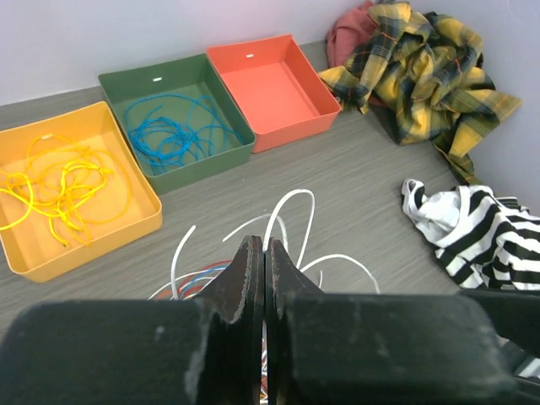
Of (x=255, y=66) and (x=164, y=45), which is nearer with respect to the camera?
(x=164, y=45)

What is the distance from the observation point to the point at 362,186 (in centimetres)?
60.8

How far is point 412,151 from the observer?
0.68 meters

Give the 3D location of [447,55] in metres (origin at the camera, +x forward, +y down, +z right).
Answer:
(0.562, -0.256, 0.303)

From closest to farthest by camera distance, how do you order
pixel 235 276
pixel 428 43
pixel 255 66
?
pixel 235 276
pixel 428 43
pixel 255 66

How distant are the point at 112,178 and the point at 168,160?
0.09m

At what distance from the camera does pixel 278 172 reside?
578 millimetres

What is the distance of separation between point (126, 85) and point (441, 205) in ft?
1.85

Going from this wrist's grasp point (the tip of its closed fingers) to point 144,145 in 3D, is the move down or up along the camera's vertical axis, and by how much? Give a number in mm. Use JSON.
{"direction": "up", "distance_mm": 111}

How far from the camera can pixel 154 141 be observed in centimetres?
54.6

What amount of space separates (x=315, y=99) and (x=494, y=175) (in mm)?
396

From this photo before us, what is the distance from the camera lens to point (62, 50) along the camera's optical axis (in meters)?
0.49

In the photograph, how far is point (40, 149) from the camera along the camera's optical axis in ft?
1.59

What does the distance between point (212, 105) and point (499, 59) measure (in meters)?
0.52

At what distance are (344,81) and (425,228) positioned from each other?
0.30 metres

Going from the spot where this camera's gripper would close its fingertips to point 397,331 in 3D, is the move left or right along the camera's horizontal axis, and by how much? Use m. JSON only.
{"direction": "right", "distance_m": 0.016}

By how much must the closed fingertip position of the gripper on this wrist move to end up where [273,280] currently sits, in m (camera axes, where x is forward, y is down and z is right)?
(-0.058, 0.003, 0.004)

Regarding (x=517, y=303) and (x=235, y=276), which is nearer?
(x=235, y=276)

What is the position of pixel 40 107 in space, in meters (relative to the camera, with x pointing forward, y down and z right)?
(0.528, -0.156, -0.371)

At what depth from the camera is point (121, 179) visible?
0.51 m

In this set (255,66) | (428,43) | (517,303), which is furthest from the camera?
(255,66)

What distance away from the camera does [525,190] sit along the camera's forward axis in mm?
627

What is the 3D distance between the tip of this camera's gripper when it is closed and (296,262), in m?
0.37

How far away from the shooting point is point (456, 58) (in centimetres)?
55.0

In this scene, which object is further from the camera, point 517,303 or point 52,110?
point 52,110

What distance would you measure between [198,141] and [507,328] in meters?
0.49

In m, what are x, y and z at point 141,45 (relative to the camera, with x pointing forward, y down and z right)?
(0.545, -0.263, -0.215)
